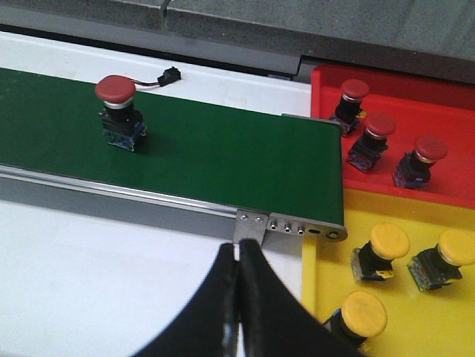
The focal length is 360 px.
what's the forward distance to the yellow tray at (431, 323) from the fingertips along the gripper's pointing direction
Measure in metres.
0.205 metres
Is the red button at (116, 89) positioned less than 0.48 metres from the arm's fingertips?
yes
From the jaws, how far left or right is the yellow button at (364, 312)? Measure in metres.
right 0.103 metres
